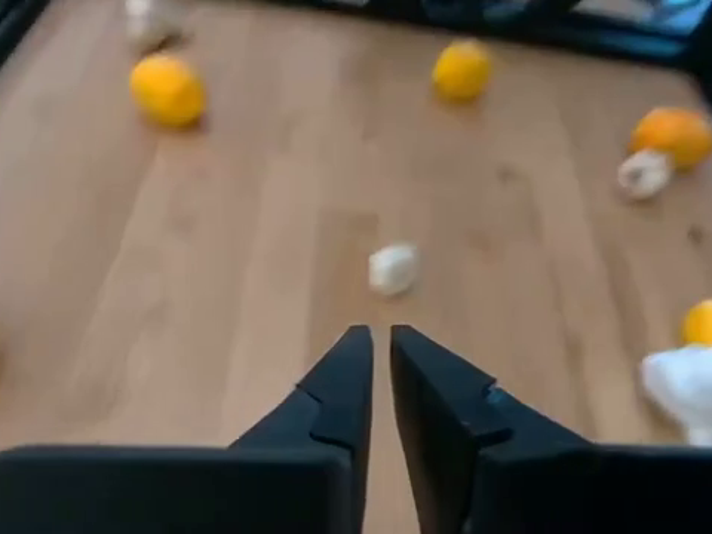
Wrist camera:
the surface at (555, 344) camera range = 35 cm
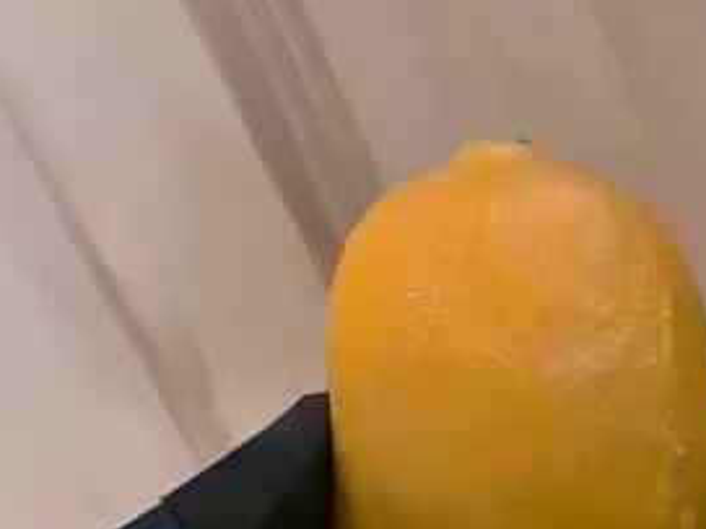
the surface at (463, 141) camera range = 21 cm
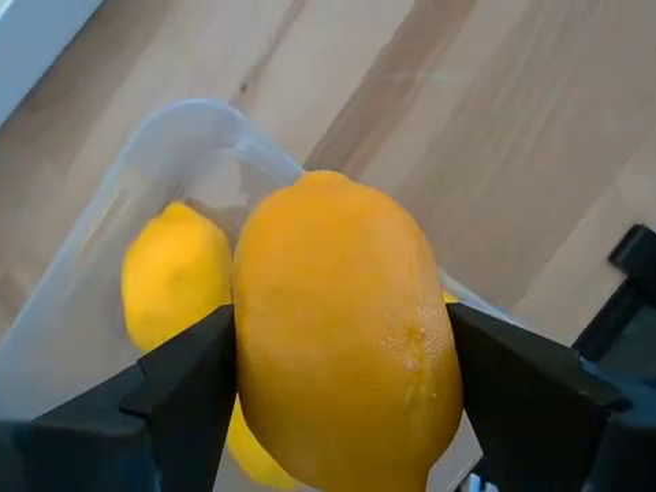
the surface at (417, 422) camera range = 8 cm
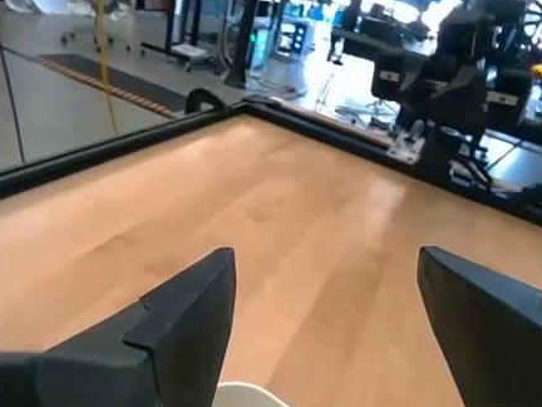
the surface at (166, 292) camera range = 8 cm
